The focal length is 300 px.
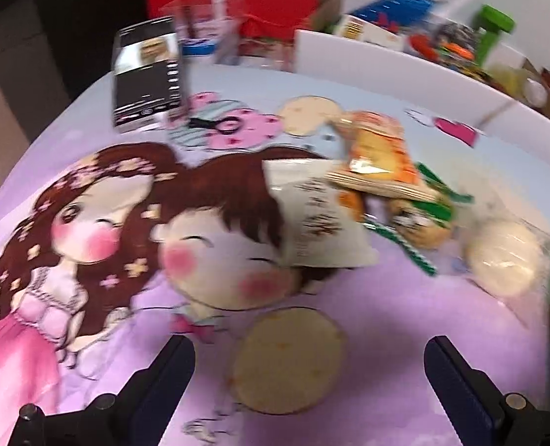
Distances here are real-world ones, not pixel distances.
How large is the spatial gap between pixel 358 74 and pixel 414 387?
33.4 centimetres

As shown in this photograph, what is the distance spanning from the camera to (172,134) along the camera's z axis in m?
0.255

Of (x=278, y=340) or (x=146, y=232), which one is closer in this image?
(x=278, y=340)

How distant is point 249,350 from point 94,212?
0.499ft

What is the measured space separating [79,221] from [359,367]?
22.0 cm

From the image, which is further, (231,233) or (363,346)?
(231,233)

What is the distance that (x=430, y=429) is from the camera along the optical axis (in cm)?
12.8

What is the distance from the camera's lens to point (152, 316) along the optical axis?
0.167 meters

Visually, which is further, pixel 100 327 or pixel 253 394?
pixel 100 327

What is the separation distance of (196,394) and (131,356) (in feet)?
0.154

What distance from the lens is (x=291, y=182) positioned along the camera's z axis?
8.12 inches

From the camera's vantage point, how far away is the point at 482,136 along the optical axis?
0.269 meters

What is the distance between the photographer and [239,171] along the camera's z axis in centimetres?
22.8

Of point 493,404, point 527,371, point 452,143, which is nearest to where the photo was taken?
point 493,404

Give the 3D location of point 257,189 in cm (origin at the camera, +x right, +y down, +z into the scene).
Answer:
(-1.3, -2.4, 21.7)

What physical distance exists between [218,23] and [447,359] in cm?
51.3

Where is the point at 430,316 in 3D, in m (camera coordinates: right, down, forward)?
(0.098, 0.058, 0.167)

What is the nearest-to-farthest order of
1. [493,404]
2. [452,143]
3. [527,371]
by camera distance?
1. [493,404]
2. [527,371]
3. [452,143]

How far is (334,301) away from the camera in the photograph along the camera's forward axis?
0.568 feet

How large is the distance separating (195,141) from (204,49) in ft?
0.680

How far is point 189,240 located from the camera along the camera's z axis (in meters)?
0.193

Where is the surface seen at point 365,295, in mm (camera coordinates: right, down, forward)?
(55, 44, 175)

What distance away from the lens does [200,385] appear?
14.7 centimetres
